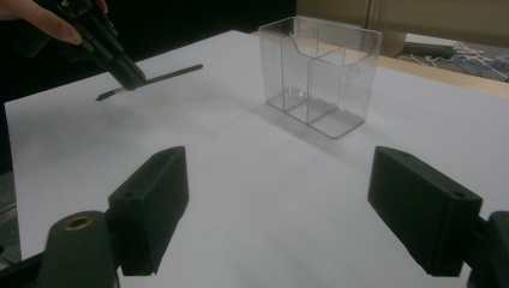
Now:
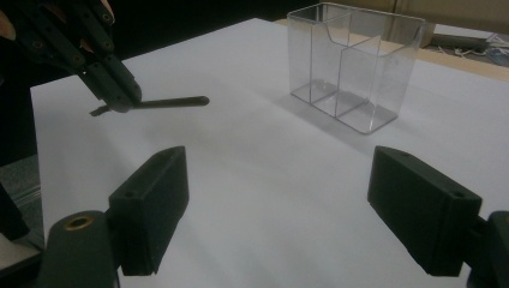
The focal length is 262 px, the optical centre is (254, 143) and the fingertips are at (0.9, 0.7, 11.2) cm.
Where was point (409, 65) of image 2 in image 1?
[371, 73]
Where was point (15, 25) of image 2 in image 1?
out of view
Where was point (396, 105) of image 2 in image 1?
[363, 110]
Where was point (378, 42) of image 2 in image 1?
[343, 53]
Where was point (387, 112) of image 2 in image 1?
[354, 117]
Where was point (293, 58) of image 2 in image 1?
[266, 68]
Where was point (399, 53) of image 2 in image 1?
[361, 62]
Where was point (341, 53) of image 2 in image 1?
[309, 63]
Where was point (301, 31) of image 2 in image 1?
[272, 44]
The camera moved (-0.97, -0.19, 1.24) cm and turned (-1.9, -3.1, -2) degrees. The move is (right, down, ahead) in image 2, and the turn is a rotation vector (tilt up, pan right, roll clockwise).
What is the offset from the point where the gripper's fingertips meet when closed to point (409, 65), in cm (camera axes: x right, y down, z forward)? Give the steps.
Match in image 1: (371, 73)
Lens distortion: small
Without the rotation = (371, 73) rotated by (1.9, 3.1, 2) degrees = (392, 66)
Disparity in x = 392 - 409 = -17 px
Pixels from centre = 392 - 254 = 138 px
Depth = (focal length × move right - pixels from centre × move ahead) / disparity = (262 × (-0.97) - 138 × 1.24) / (-17) = (-254.14 - 171.12) / (-17) = -425.26 / (-17) = 25.0 cm
Right of the camera ≈ 15.0 cm
Down from the camera ≈ -7.6 cm
Offset = (right, down, depth) - fingertips = (15.0, -7.6, 25.0) - (0.9, 0.7, 11.2) = (14.1, -8.3, 13.8) cm
Would the fingertips close on that exact spot? no
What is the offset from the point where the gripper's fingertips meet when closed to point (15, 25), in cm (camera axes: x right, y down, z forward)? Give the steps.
Match in image 1: out of view, so can't triangulate
Depth ≈ 16.4 cm
Right of the camera ≈ -15.1 cm
Down from the camera ≈ -7.5 cm
Offset = (right, down, depth) - fingertips = (-15.1, -7.5, 16.4) - (0.9, 0.7, 11.2) = (-16.0, -8.2, 5.2) cm
Would the fingertips close on that exact spot? no
